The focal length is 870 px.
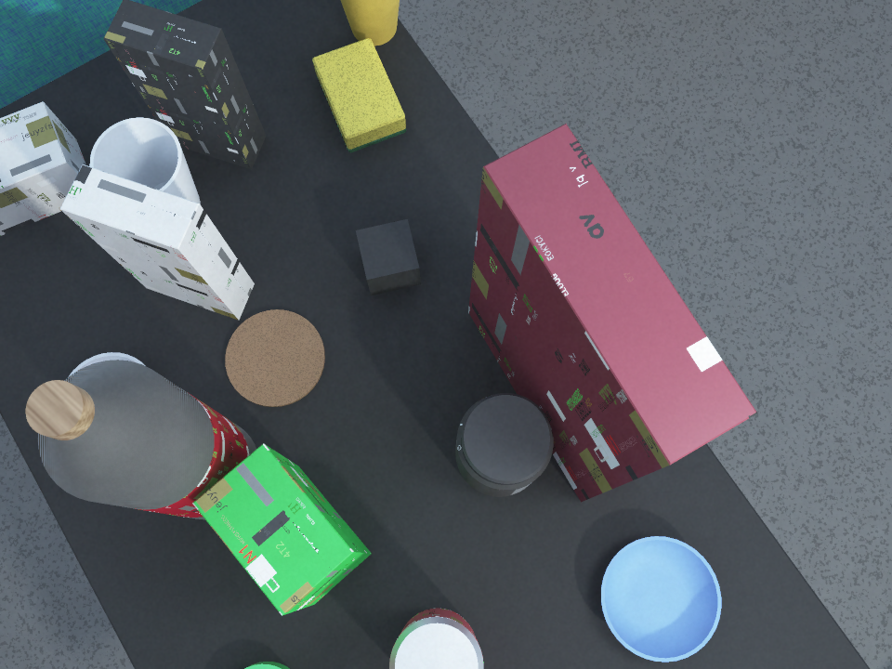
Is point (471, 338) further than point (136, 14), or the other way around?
point (471, 338)

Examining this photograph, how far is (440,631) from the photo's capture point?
607mm

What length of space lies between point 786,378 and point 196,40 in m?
1.26

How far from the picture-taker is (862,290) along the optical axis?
1.63 m

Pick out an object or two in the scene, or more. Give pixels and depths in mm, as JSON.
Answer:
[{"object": "coaster", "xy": [275, 358], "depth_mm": 777}, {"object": "jar", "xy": [503, 444], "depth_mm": 658}]

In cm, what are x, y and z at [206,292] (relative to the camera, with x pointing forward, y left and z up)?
(71.8, 19.8, 3.5)

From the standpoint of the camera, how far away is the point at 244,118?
2.526ft

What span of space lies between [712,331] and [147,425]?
128.7cm

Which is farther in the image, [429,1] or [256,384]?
[429,1]

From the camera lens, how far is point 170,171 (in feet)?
2.64

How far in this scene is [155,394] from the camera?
1.715 feet

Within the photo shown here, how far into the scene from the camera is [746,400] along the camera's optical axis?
46.3 centimetres

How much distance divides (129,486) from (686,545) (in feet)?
1.46

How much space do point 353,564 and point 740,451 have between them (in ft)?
3.45

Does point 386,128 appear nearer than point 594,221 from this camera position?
No

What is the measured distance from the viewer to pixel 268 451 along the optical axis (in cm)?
60.6

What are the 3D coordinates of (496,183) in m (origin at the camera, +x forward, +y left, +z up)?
(0.495, -0.029, 0.086)

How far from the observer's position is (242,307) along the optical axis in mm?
785
